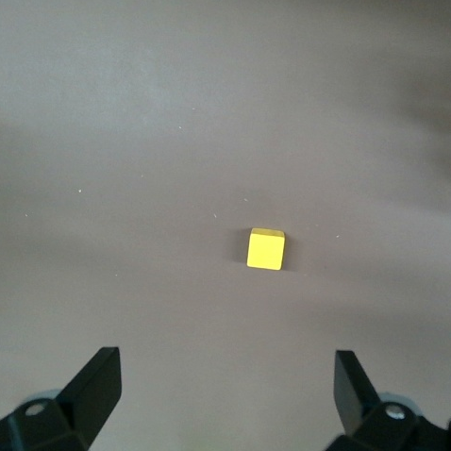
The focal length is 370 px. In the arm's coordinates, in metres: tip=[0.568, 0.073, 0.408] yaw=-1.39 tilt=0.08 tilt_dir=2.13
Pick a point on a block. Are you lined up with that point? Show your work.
Block: pixel (265, 249)
Where the gripper would land: (265, 226)
Offset right in the picture ≈ 0.002 m
Offset up in the picture ≈ -0.028 m
Picture right, in the arm's axes = (cos(yaw), sin(yaw)) = (cos(-1.39), sin(-1.39)) = (0.180, -0.984)
Picture up, in the arm's axes = (-sin(yaw), cos(yaw)) = (0.984, 0.180)
Move = offset right × picture right + offset up × picture up = 0.002 × (0.180, -0.984) + (-0.028) × (0.984, 0.180) = (-0.027, -0.007) m
Target = tip + move = (0.568, 0.073) + (-0.027, -0.007) = (0.541, 0.066) m
Length of the move = √((-0.027)² + (-0.007)²) = 0.028 m
Lined up (within 0.02 m)? 0.028 ≥ 0.02, so no
